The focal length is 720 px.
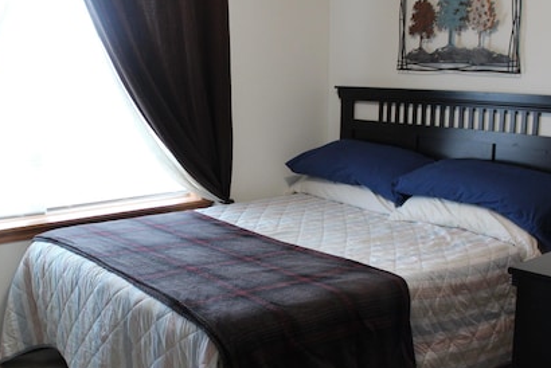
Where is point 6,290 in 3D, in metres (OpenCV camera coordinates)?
(-1.29, 0.51, 3.37)

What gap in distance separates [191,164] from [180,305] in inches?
62.9

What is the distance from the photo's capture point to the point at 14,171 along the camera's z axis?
3383 millimetres

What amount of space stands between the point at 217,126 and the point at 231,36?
538mm

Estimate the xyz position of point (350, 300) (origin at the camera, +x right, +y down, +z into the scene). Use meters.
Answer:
(0.25, 0.40, 2.47)

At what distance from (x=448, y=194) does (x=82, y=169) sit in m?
1.82

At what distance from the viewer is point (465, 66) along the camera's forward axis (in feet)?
12.6

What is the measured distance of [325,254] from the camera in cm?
292

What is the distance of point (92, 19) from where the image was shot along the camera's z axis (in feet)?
11.2

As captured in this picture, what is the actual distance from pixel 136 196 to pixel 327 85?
1481 millimetres

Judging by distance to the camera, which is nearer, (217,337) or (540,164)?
(217,337)

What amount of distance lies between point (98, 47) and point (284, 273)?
5.28 feet

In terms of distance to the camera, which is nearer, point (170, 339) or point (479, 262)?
point (170, 339)

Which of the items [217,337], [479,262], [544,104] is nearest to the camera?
[217,337]

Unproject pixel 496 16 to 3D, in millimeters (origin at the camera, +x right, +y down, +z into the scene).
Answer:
(1118, -848, 3667)

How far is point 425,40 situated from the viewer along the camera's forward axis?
4.01m

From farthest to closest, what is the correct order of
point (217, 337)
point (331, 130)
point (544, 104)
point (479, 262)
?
point (331, 130) > point (544, 104) > point (479, 262) > point (217, 337)

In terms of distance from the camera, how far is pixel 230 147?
4.03 m

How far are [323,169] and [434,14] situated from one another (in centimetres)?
105

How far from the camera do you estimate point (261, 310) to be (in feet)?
7.55

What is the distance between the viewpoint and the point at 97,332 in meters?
2.67

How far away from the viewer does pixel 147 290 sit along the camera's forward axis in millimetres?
2506

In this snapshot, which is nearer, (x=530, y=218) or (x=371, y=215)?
(x=530, y=218)
